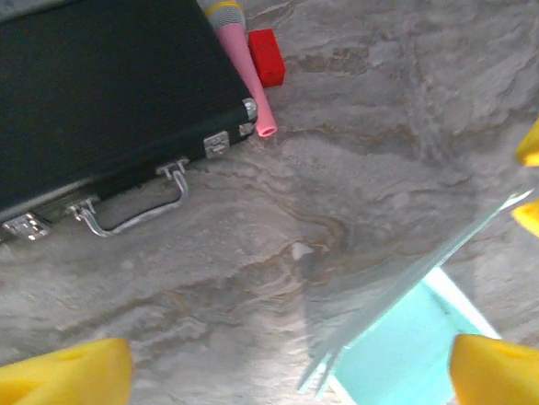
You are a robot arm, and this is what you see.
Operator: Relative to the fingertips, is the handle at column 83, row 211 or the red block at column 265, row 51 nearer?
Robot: the handle
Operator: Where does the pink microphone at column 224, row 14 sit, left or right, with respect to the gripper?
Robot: left
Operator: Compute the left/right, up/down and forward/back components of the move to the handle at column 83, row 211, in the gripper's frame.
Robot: 198 mm to the left, 69 mm down and 246 mm forward
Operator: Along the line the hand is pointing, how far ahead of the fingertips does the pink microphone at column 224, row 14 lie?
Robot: 404 mm
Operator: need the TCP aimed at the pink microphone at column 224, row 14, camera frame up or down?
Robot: up
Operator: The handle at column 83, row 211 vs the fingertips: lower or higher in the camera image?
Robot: higher
